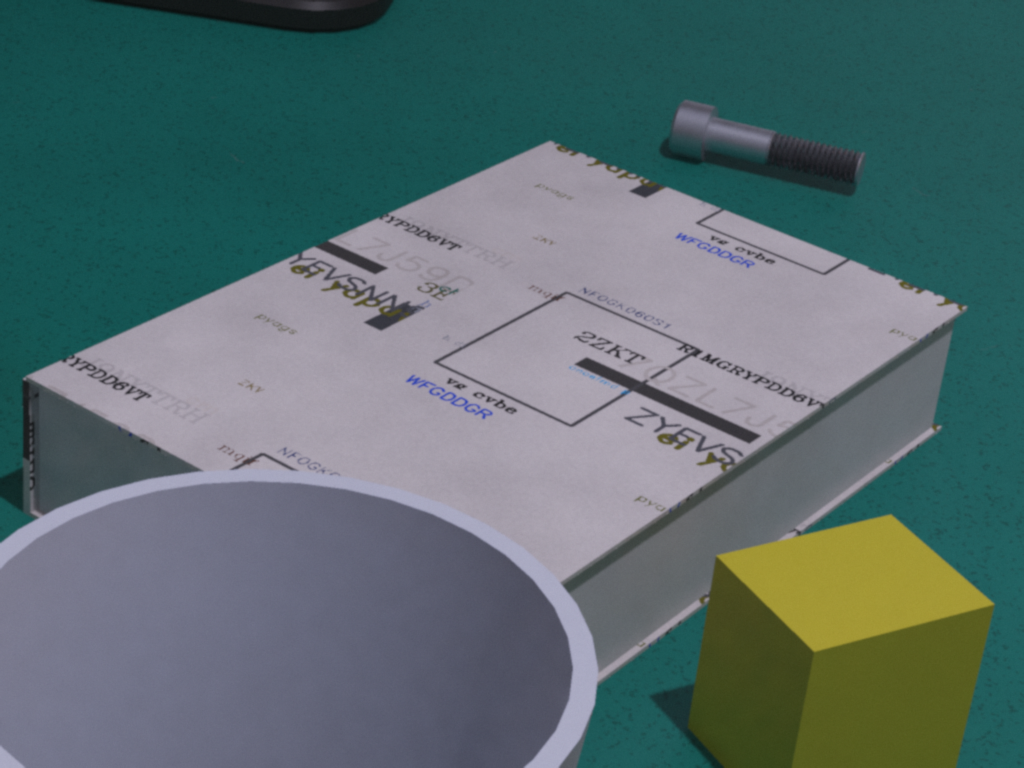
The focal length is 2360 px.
<question>So which is further, the block located at (838, 653) or the point at (133, 508)?</question>
<answer>block located at (838, 653)</answer>
<question>Between the bolt located at (758, 145) and the book located at (531, 380), which is nearer the lens?</question>
<answer>book</answer>
<question>Along the viewing direction, how far away is the point at (391, 395) (cm)?</question>
<answer>46.9</answer>
<question>From where this photo was taken, how far away is the point at (455, 178) (cm)?</question>
<answer>63.8</answer>
<question>The point at (0, 524) is how far from the camera (cm)?</question>
<answer>47.4</answer>
<question>The point at (77, 363) — depth (cm)?</question>
<answer>46.8</answer>
<question>In three-dimensional space, how far apart are the block located at (838, 653) and the bolt located at (758, 145) (cm)?</question>
<answer>27.7</answer>
